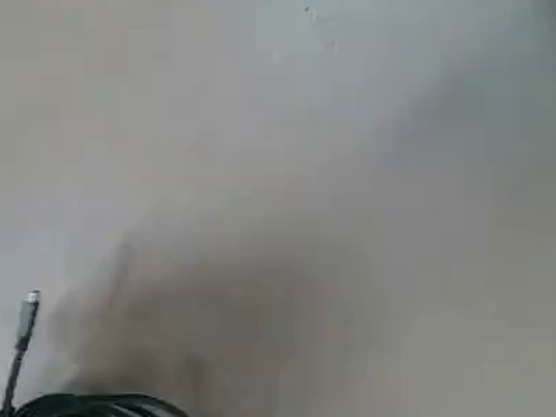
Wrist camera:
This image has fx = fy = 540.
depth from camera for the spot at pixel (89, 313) That's 15.6 in.
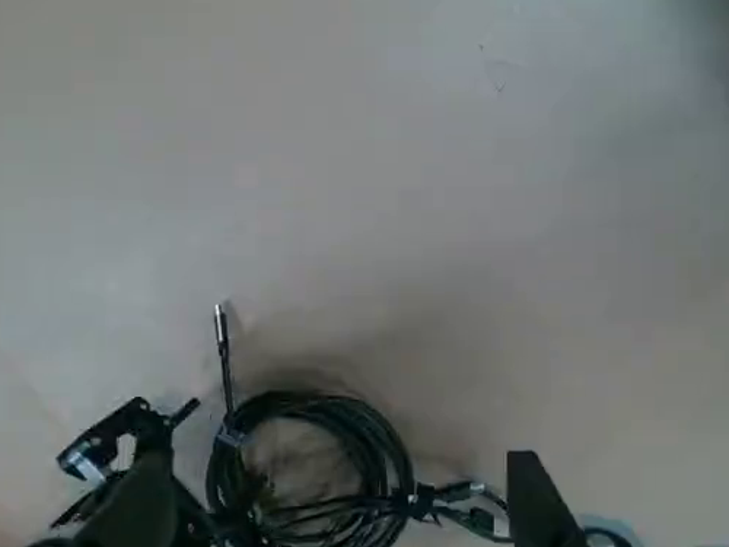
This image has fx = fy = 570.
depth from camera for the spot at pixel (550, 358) That's 16.1 in.
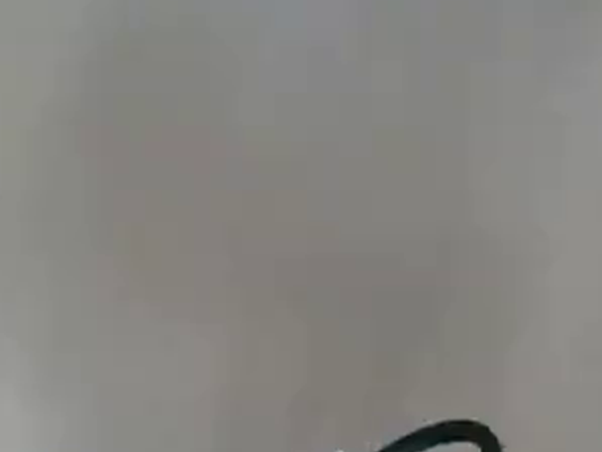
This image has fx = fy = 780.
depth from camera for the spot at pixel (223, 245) That's 14.2 in.
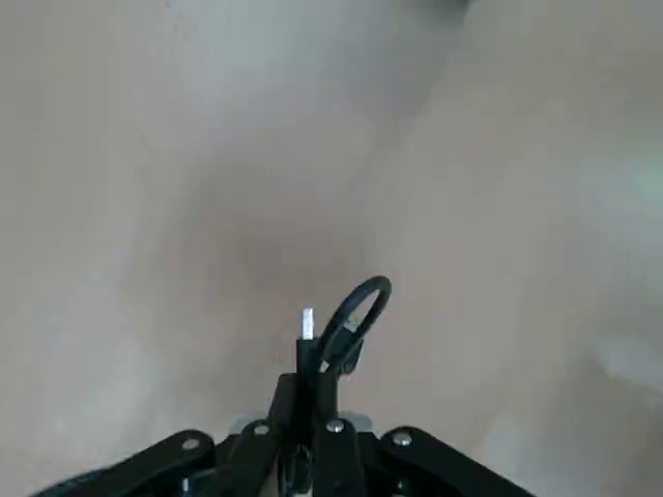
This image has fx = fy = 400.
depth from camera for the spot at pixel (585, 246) That's 17.6 in.
